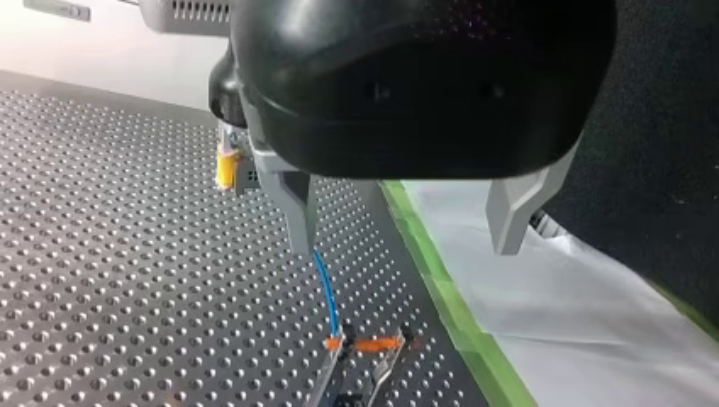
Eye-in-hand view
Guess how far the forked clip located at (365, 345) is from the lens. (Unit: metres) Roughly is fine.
roughly 0.20 metres
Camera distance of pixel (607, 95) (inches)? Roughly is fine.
roughly 31 inches
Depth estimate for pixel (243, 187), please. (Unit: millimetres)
roughly 365 millimetres
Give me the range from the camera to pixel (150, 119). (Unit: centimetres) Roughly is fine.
roughly 69 centimetres
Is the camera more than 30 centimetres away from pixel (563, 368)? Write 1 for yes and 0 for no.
1
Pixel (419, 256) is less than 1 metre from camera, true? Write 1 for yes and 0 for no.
1
